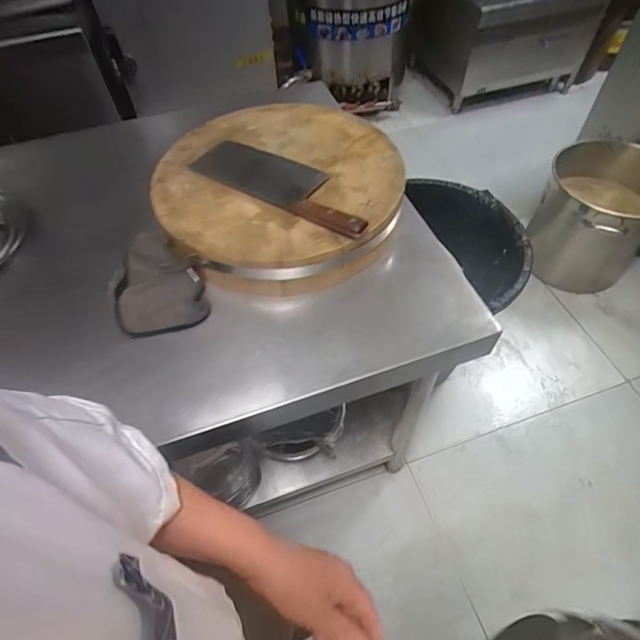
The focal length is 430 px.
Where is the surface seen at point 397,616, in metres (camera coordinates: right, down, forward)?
(0.209, 0.799, 1.171)

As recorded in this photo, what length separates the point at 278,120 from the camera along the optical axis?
35.23 inches

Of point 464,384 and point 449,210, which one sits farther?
point 464,384

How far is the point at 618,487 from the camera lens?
131.5 cm

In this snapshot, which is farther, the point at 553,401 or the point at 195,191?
the point at 553,401

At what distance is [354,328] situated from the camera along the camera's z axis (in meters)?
0.658

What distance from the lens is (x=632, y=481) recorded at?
51.64 inches

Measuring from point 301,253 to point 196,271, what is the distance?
0.178 m

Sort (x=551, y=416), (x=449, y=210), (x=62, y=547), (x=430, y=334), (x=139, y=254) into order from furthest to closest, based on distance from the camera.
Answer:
(x=551, y=416), (x=449, y=210), (x=139, y=254), (x=430, y=334), (x=62, y=547)

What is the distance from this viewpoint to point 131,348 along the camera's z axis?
2.139 feet

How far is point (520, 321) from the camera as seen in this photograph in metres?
1.664

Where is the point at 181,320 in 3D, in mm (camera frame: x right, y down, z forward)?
(-209, 0, 658)

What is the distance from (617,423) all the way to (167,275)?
1463 mm

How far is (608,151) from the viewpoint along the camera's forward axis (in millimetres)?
1589

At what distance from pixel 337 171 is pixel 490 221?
0.677 metres

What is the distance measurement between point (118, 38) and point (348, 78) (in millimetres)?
1225

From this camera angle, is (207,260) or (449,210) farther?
(449,210)

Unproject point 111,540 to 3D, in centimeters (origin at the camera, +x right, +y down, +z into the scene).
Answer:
(-11.6, 12.3, 24.3)

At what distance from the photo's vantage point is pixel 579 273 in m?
1.817

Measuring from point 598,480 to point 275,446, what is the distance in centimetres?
101.5

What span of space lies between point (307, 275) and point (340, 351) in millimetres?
130

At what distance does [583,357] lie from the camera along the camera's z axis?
156.3 centimetres

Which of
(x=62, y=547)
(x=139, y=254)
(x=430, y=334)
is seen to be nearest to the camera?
(x=62, y=547)
